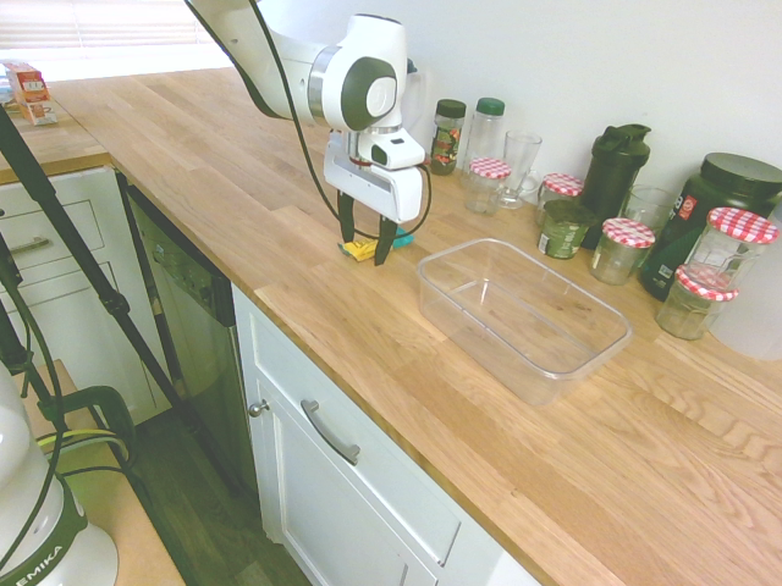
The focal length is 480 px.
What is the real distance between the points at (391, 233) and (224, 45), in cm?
33.9
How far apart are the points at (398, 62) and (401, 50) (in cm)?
1.5
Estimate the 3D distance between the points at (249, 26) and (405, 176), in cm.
25.8
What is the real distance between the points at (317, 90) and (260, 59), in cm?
7.6
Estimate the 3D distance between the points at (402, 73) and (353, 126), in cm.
12.3
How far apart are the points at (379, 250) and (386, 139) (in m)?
0.17
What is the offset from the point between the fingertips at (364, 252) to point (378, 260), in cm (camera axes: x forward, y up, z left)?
-4.1, -1.7, -2.4
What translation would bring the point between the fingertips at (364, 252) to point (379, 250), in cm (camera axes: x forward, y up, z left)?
-5.2, -0.2, -2.6
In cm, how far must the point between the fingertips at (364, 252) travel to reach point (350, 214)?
6.8
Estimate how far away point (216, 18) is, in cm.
46.3
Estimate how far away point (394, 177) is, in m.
0.66
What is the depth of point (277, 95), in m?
0.59
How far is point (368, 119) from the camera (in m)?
0.58
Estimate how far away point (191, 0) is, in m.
0.45
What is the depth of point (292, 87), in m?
0.57
